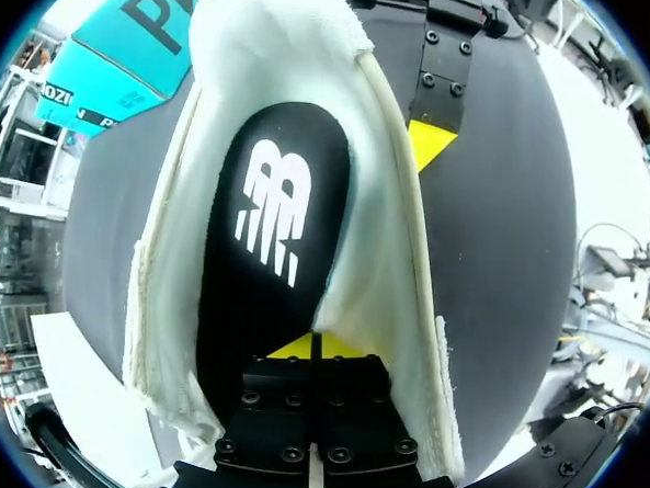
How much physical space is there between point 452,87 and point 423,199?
0.069 m

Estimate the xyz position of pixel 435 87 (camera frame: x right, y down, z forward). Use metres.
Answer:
(0.044, -0.061, 0.067)

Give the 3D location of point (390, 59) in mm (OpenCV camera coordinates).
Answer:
(52, -143, 133)

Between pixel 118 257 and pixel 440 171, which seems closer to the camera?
pixel 440 171

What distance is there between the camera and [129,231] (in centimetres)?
16.9

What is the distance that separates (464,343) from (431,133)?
119 millimetres

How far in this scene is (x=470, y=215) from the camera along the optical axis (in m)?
0.119

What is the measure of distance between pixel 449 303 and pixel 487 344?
4.3cm

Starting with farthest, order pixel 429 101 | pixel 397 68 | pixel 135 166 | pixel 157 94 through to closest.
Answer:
pixel 135 166, pixel 157 94, pixel 397 68, pixel 429 101

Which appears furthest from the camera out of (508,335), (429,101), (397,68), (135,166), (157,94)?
(135,166)

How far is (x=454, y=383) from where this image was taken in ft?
0.369

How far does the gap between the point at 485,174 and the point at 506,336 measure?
10.6 cm

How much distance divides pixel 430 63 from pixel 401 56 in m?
0.103

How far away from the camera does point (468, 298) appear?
11.6cm

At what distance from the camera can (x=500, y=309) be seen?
4.37 inches

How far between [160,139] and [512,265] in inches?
12.21

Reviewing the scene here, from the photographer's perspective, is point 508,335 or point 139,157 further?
point 139,157

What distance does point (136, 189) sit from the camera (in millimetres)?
171

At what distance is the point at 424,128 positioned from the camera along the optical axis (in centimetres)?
7.7

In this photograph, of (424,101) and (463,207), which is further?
(463,207)

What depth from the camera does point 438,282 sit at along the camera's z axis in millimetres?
120

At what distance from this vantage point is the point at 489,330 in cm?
11.1

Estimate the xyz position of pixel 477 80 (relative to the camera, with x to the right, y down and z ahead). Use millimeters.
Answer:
(123, -131, 120)
